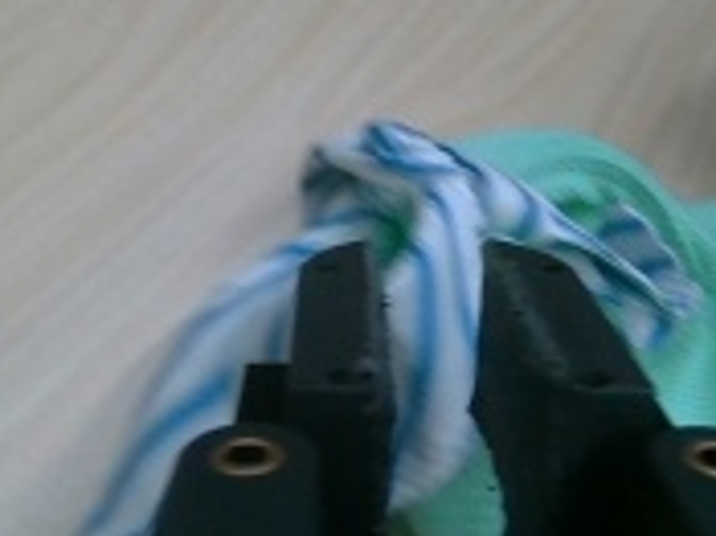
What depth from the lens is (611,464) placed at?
7.8 centimetres

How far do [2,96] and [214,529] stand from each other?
222mm

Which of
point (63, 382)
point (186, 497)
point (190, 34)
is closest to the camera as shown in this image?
point (186, 497)

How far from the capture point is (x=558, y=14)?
12.49 inches

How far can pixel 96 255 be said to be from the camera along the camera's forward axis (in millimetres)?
228

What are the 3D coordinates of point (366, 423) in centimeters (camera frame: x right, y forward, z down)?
(0.1, 7.8, 1.4)

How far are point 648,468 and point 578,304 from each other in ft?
0.080

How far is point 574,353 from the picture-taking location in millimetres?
83

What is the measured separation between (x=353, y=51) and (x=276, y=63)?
27mm

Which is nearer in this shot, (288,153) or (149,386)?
(149,386)

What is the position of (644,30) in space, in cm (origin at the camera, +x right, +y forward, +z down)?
(10.4, 32.1, -8.6)

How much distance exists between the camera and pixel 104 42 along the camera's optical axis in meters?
0.272

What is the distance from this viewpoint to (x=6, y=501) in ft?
0.620

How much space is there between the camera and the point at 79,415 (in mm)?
202

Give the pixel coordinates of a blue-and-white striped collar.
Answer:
(415, 251)

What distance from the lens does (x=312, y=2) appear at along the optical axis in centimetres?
29.9

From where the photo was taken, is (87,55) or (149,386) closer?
(149,386)

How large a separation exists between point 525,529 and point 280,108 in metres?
0.201
